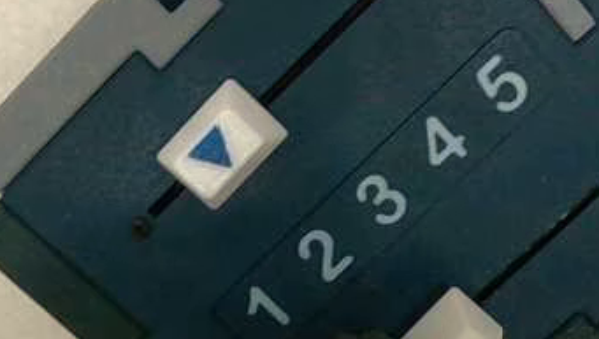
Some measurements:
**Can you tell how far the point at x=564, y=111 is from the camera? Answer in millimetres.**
141 mm

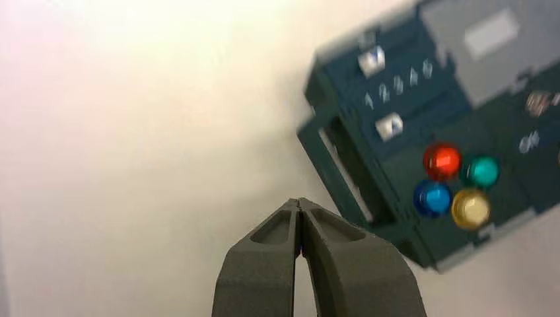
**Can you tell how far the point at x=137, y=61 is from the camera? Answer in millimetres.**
334 mm

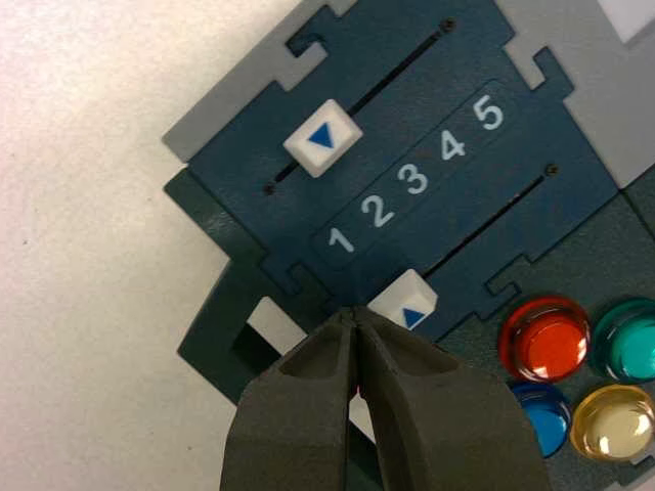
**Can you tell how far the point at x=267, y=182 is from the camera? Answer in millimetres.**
136 mm

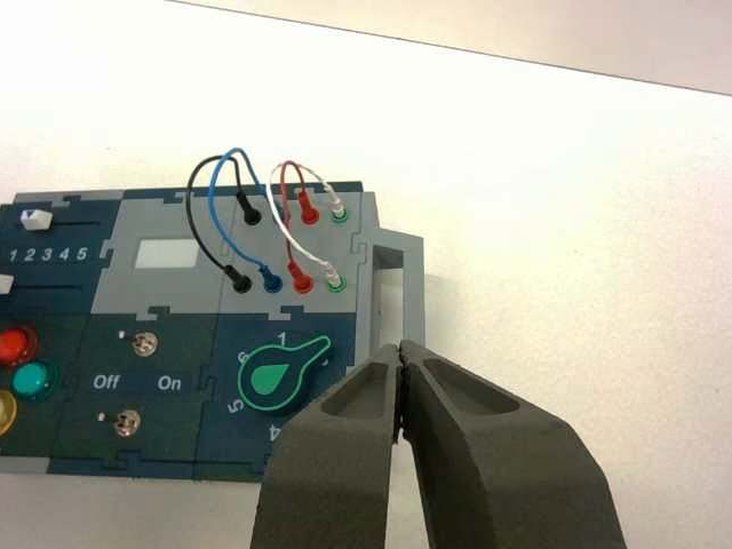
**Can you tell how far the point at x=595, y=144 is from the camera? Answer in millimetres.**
449 mm

